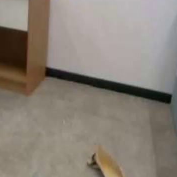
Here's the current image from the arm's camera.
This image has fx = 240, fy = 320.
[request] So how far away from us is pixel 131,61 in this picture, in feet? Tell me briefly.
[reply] Pixel 131,61 sits 5.0 feet from the camera.
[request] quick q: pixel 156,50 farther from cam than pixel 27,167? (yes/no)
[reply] Yes.
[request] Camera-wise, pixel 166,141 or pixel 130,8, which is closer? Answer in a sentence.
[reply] Of pixel 166,141 and pixel 130,8, the shallower in depth is pixel 166,141.
